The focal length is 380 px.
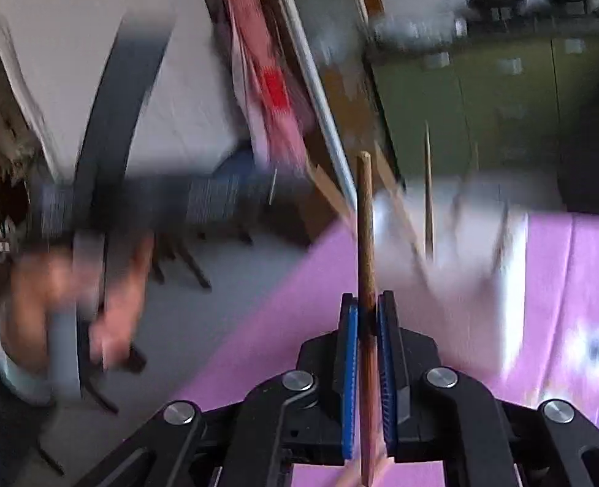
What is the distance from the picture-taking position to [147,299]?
7.160 ft

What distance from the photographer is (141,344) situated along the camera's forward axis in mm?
1842

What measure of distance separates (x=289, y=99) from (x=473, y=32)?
0.99m

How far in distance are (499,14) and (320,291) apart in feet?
5.95

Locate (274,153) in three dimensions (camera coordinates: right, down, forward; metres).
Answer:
(-0.098, -0.340, 1.409)

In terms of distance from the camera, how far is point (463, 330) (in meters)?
0.30

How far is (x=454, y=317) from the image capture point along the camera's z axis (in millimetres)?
298

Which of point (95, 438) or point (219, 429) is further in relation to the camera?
point (95, 438)

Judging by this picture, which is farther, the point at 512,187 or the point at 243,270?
the point at 243,270

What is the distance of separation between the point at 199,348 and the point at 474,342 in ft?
5.08

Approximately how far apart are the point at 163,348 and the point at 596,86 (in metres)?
2.42

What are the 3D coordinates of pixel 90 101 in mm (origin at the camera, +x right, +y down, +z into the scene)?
(-582, -362, 859)

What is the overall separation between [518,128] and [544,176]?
0.31 metres

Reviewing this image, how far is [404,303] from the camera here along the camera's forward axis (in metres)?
0.34

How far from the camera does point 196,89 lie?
1.23 meters

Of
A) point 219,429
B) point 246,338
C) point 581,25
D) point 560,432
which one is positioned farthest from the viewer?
point 581,25

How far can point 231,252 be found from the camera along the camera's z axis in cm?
225.5

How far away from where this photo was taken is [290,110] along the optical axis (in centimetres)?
134.0

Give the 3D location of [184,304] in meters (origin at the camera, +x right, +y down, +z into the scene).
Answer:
(-0.640, 0.337, 2.001)

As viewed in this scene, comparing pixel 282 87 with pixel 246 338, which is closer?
pixel 246 338

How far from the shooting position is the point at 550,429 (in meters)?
0.06

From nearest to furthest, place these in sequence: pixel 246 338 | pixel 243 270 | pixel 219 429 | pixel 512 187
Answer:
pixel 219 429 → pixel 246 338 → pixel 512 187 → pixel 243 270

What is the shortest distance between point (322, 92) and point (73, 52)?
2.832 ft
